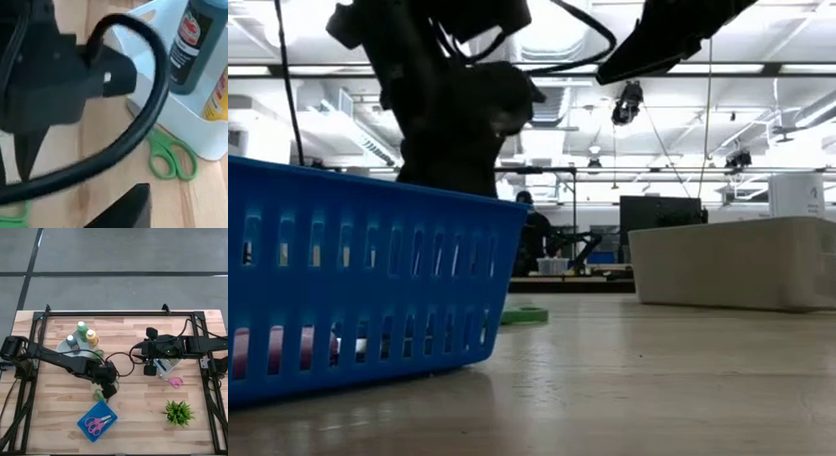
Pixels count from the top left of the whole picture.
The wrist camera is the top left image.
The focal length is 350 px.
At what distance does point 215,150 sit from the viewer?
0.38m

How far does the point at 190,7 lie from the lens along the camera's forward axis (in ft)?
1.23

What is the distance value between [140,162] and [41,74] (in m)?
0.22

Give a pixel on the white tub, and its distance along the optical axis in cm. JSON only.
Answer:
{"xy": [196, 128], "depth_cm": 37.3}

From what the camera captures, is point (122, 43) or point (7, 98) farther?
point (122, 43)

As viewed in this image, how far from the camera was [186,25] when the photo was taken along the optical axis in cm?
38.6

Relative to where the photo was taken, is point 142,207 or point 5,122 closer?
point 142,207

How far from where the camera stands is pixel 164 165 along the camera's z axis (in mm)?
386

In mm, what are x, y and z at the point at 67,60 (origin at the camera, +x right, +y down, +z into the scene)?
(-24, -29, 198)

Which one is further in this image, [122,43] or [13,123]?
[122,43]

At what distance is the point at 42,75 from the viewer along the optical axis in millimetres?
188

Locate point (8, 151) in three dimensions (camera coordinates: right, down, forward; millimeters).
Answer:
(-101, 38, 358)

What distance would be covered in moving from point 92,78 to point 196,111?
0.899 feet

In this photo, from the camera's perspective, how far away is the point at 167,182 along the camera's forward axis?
37.4cm

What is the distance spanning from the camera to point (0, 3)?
206mm

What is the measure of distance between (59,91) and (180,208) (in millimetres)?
222

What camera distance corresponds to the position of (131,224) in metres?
0.07

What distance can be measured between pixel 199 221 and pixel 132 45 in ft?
0.78
